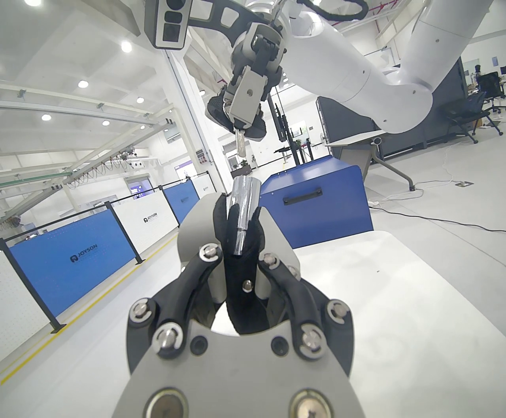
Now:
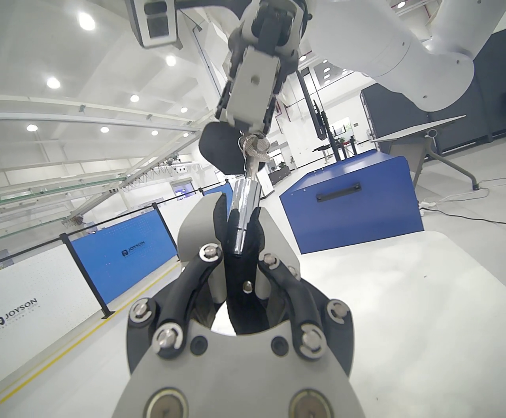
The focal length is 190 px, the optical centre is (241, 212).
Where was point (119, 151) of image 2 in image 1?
[63, 143]
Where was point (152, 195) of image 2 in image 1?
[103, 192]
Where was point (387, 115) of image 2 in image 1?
[340, 122]
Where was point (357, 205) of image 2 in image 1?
[319, 208]
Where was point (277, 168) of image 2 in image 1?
[239, 166]
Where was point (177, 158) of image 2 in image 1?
[132, 152]
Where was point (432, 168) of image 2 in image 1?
[375, 171]
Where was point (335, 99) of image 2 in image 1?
[293, 103]
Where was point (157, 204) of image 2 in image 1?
[111, 203]
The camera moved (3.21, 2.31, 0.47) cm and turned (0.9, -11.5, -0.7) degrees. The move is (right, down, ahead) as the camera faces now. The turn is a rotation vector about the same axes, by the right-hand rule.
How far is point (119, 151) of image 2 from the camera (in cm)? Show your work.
Match in image 1: (63, 143)
Lens distortion: too large to triangulate
Depth ~ 549.9 cm
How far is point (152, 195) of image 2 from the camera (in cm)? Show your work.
Match in image 1: (103, 192)
Lens distortion: small
Without the rotation = (103, 192) rotated by (-0.9, 11.5, 0.7) degrees = (155, 196)
Parallax in x = 155 - 152 = 3 px, too small to triangulate
Depth ~ 616.5 cm
